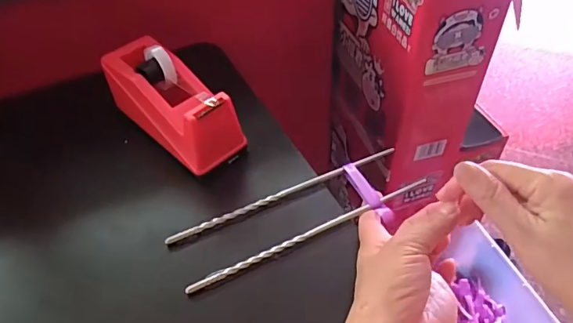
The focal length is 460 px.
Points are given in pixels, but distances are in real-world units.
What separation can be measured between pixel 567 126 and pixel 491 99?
0.28 metres

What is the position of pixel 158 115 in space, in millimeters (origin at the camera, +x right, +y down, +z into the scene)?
(-119, -43, 426)

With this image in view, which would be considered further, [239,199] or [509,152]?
[509,152]

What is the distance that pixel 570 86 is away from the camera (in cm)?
190.4

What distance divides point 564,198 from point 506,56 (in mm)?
1980

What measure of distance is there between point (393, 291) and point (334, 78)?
52.2cm

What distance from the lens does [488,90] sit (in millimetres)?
1791

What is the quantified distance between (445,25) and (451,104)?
126 mm

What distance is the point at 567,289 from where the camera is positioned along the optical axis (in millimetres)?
257

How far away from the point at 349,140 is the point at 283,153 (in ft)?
1.14

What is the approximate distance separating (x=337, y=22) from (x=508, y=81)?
56.22 inches

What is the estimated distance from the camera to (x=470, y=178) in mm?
298

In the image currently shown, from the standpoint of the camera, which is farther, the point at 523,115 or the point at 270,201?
the point at 523,115

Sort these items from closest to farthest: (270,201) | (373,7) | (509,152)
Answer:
(270,201)
(373,7)
(509,152)

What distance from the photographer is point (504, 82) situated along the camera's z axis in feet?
6.04

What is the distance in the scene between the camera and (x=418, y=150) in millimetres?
619

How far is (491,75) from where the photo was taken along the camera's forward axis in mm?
1863

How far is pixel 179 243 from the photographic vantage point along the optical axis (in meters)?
0.38

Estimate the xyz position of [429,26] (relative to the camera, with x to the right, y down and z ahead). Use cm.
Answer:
(14.9, -14.0, 47.5)

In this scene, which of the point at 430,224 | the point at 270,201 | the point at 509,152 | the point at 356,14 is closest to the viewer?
the point at 430,224

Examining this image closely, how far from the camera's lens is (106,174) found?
589 mm

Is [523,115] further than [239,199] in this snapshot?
Yes

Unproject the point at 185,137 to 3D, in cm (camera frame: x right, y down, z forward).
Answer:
(-8.9, -2.1, 40.2)
